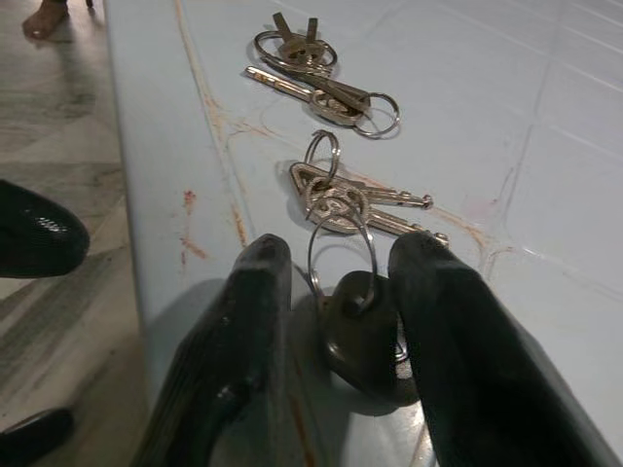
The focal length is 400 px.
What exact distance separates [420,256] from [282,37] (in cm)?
16.1

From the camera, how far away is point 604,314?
13.7 cm

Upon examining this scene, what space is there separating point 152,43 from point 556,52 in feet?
0.91

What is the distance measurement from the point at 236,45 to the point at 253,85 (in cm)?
3.2

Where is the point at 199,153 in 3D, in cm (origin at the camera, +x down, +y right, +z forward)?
(-2.7, -4.1, 14.6)

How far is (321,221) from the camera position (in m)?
0.14

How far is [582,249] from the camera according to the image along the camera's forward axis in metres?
0.16

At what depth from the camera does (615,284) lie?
145mm

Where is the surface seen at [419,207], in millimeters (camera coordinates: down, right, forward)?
(-8, 42, 154)

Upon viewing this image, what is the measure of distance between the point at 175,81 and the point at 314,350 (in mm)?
131

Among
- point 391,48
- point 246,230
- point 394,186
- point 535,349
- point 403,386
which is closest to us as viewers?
point 535,349

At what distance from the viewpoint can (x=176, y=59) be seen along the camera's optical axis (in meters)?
0.18

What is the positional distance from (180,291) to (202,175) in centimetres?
4.7

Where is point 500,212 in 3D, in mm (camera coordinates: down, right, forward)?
(-6, 79, 163)

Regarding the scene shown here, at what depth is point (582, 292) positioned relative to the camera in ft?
0.47

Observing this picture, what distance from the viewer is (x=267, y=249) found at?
99mm

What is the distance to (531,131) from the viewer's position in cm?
20.4

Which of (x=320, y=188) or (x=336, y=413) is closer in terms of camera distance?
(x=336, y=413)

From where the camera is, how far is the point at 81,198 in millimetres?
886

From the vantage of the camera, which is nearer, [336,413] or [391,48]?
[336,413]

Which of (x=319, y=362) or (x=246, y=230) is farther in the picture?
(x=246, y=230)

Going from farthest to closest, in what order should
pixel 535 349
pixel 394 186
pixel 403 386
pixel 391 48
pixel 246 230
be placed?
pixel 391 48
pixel 394 186
pixel 246 230
pixel 403 386
pixel 535 349

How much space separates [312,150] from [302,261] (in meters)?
0.05
